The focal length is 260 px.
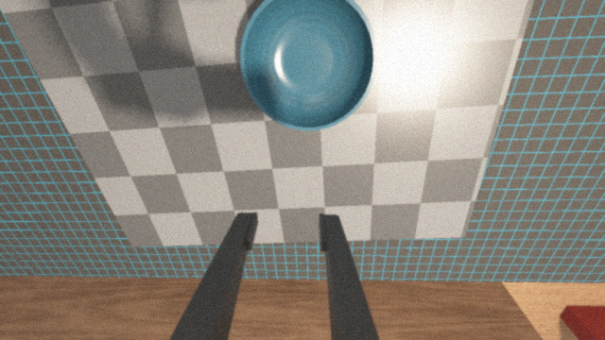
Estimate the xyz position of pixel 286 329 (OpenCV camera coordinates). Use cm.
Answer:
(-3.2, 32.4, 52.8)

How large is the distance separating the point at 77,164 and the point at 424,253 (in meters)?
0.439

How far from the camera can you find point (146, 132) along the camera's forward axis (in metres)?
0.273

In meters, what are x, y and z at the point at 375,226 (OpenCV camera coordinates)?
(0.090, 0.069, 0.320)

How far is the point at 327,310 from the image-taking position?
559mm

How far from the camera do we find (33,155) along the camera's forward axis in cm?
29.5

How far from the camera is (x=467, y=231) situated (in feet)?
1.053

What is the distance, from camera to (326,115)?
0.767 ft

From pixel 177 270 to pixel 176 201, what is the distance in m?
0.131

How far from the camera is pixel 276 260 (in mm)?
361

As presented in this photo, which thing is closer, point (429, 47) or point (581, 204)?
point (429, 47)

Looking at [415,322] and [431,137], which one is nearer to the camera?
[431,137]

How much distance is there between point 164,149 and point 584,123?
42.2 cm

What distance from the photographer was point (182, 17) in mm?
219

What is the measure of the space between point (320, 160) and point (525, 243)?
0.928 ft

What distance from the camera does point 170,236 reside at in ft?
1.131

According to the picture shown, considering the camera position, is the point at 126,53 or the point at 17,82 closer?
the point at 126,53
